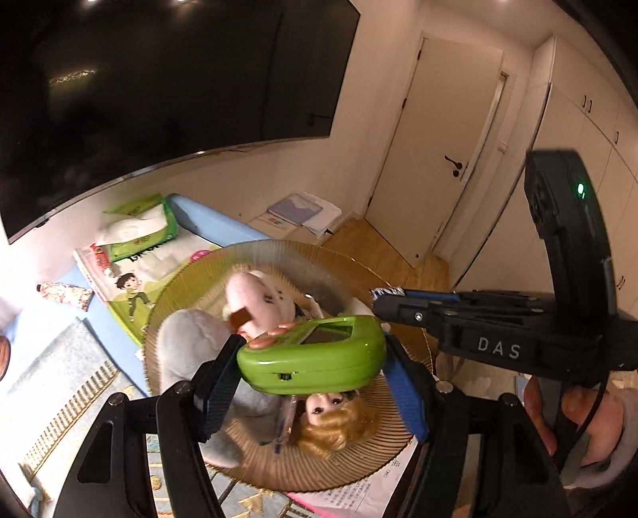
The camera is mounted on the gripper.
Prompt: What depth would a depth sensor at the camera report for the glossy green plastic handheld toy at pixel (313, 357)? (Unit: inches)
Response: 3.4 inches.

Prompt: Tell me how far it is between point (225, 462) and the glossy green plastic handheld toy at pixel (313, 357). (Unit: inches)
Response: 4.0 inches.

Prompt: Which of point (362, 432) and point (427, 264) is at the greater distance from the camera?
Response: Point (427, 264).

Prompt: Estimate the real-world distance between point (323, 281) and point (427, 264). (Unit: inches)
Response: 78.1 inches.

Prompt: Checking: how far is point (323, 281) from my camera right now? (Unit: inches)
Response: 12.6 inches.

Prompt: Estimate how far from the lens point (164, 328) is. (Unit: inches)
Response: 6.4 inches.

